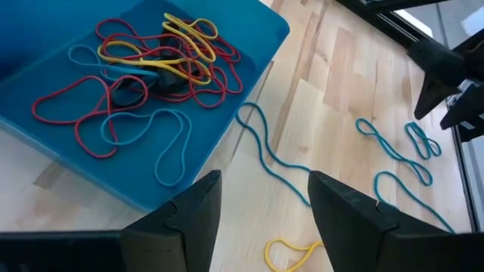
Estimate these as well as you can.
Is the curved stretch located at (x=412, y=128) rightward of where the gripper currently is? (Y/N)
Y
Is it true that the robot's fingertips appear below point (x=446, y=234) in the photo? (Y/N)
N
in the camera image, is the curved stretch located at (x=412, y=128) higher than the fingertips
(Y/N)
Y
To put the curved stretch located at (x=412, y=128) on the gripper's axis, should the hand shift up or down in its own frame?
down
